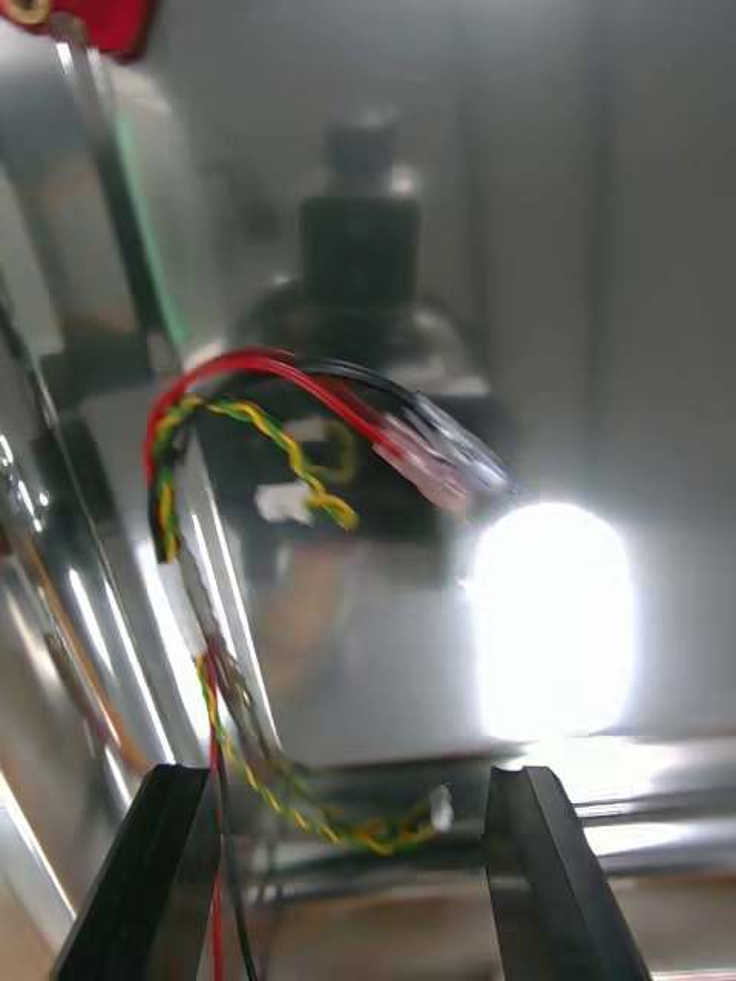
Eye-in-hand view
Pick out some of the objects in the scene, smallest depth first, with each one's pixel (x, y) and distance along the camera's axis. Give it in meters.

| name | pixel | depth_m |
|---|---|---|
| red and black cable | [338, 397] | 0.114 |
| yellow green twisted wire | [319, 498] | 0.125 |
| yellow green twisted wire | [365, 836] | 0.165 |

